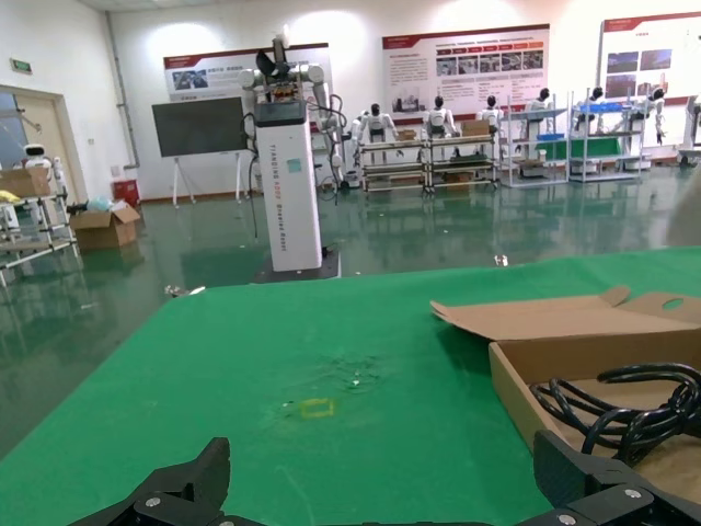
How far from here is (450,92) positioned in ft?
21.095

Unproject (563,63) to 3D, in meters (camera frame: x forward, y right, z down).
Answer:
(6.268, 3.182, -2.914)

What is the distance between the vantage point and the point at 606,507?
0.112 metres

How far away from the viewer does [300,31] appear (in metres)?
6.253

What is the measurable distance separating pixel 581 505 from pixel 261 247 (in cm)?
429.4

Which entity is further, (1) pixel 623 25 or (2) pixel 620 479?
(1) pixel 623 25

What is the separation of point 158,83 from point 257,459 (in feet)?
23.823

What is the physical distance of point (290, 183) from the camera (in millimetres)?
2752

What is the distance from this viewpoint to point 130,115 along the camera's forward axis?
6.670 m

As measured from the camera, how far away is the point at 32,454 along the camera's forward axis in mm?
462

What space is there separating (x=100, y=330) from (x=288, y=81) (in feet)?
6.641

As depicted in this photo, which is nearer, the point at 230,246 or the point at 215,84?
the point at 230,246

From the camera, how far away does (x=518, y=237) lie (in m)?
3.712

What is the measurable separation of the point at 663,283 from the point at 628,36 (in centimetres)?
711.8

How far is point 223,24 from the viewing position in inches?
245.91

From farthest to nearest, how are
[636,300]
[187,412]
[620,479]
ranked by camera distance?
[636,300]
[187,412]
[620,479]

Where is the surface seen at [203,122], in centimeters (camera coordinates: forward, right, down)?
(634.0, -213.8, -205.4)
